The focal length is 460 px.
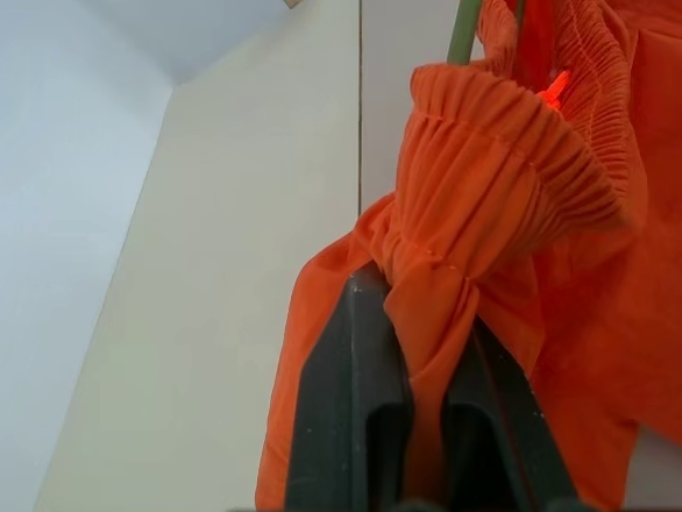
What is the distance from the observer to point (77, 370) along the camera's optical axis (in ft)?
1.737

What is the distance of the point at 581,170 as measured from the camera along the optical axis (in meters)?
0.063

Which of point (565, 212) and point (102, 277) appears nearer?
point (565, 212)

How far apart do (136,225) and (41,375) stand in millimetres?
232

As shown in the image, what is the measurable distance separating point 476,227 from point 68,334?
1.922 ft

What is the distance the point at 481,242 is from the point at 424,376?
0.065 feet

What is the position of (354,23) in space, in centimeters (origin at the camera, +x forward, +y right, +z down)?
(53.0, 1.6, -27.1)

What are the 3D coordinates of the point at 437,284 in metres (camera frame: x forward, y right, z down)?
(0.062, 0.013, 0.004)

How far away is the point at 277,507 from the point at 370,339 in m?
0.057

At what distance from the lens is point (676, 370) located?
17.7 centimetres

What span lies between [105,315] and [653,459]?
57.4 cm

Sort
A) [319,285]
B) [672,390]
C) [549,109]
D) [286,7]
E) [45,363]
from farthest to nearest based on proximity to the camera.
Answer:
[286,7]
[45,363]
[672,390]
[319,285]
[549,109]

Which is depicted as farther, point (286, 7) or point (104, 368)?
point (286, 7)

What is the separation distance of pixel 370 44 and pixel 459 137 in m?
0.471

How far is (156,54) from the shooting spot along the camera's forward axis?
797 mm

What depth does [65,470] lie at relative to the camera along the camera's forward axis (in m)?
0.461

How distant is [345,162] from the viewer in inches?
16.40

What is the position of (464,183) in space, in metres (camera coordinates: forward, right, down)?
(0.064, 0.017, -0.010)

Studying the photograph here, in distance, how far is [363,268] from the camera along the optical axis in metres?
0.080

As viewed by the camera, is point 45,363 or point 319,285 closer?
point 319,285

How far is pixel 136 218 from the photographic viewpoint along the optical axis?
658mm

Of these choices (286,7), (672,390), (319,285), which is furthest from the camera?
(286,7)

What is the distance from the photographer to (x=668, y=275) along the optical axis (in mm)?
188
